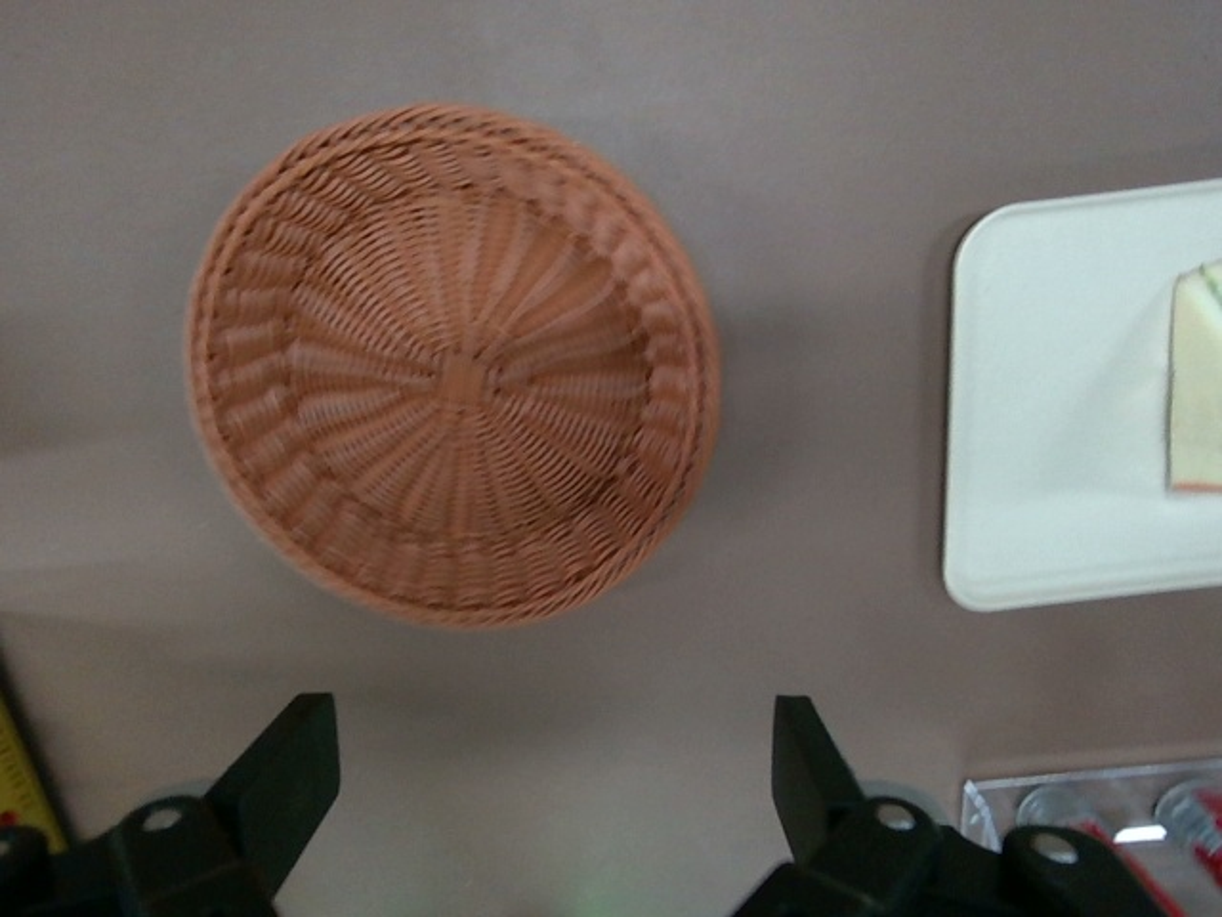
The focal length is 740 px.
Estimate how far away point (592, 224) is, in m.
0.404
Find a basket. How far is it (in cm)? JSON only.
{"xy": [457, 365], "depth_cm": 44.4}
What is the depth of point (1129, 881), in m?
0.091
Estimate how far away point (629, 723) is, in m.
0.548
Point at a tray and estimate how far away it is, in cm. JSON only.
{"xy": [1051, 423], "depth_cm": 47.2}
